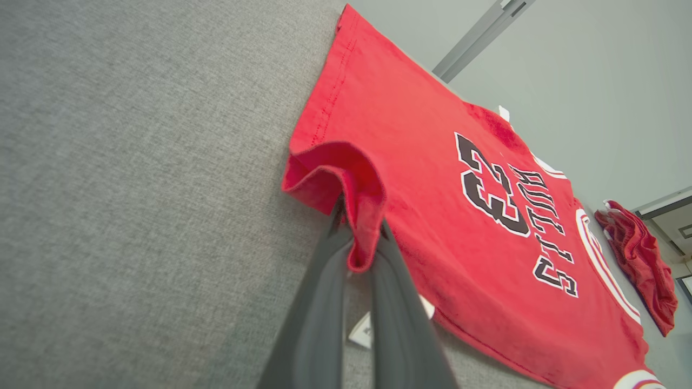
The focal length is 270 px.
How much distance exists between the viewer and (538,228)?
0.822 ft

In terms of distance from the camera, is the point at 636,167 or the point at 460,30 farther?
the point at 636,167

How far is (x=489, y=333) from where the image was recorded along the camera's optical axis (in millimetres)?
139

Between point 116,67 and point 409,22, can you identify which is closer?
point 116,67

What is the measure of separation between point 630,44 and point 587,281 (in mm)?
670

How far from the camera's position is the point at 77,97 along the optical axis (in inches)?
3.97

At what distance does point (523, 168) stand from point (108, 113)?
37.3 centimetres

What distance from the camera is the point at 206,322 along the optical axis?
9.3cm

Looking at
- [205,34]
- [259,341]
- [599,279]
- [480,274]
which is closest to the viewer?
[259,341]

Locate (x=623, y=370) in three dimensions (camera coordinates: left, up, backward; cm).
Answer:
(-24.2, -16.3, -21.0)

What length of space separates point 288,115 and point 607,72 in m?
0.85

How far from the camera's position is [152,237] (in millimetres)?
95

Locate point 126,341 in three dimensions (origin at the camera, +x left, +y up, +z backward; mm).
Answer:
(70, -50, -80)

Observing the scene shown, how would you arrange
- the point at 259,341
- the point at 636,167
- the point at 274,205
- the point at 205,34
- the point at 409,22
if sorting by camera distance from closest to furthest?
the point at 259,341
the point at 274,205
the point at 205,34
the point at 409,22
the point at 636,167

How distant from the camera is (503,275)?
0.608 feet

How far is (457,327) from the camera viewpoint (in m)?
0.13

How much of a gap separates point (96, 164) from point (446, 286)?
0.15m

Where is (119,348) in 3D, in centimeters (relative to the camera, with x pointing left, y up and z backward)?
(7.2, -5.2, -7.8)

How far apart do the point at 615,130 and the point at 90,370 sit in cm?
109.6

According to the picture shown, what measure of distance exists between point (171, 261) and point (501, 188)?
0.26m

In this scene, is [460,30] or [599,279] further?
[460,30]

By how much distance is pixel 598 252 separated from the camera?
0.31 meters

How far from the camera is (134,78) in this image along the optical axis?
0.12 m
